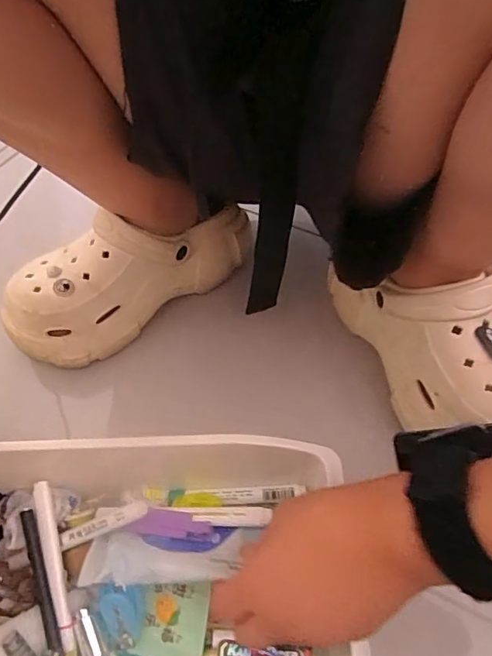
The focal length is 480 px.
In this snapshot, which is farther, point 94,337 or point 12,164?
point 12,164

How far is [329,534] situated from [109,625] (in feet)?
0.63

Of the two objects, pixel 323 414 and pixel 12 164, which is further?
pixel 12 164

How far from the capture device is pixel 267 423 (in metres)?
0.50

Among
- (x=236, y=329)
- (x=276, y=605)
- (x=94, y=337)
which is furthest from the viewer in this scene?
(x=236, y=329)

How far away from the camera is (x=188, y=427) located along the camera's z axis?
0.53 m

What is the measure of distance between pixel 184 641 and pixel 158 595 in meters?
0.03

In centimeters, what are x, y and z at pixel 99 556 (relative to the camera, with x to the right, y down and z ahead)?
(-9.6, 15.0, 30.0)

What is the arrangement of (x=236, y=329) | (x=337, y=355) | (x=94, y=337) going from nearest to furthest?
1. (x=94, y=337)
2. (x=337, y=355)
3. (x=236, y=329)

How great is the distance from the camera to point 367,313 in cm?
45.1

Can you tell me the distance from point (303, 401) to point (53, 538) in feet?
0.90

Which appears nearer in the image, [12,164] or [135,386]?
[135,386]

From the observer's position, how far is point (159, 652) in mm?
302

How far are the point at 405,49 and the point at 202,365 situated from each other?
0.37 m

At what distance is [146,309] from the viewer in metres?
0.47

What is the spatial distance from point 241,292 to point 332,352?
128 mm

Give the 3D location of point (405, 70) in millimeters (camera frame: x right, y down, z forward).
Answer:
(76, -122, 252)

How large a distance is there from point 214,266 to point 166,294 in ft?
0.20

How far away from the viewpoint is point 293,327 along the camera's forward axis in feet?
1.74

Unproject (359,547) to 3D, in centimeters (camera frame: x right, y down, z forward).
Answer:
(4.9, 9.6, 20.6)

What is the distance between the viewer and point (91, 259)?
445 mm

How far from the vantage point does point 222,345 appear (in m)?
0.55

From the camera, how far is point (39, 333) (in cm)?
42.5
